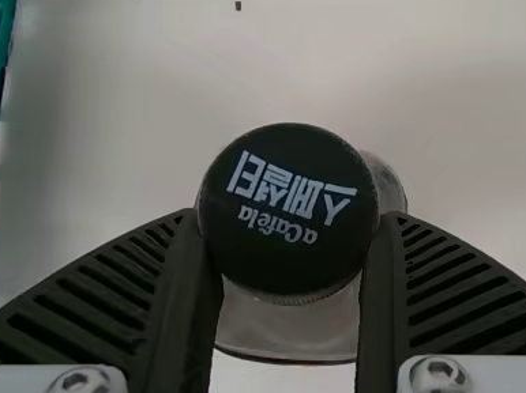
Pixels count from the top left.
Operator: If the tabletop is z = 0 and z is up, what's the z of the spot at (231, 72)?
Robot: 0.0 cm.
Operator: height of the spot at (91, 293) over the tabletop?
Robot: 18.3 cm.
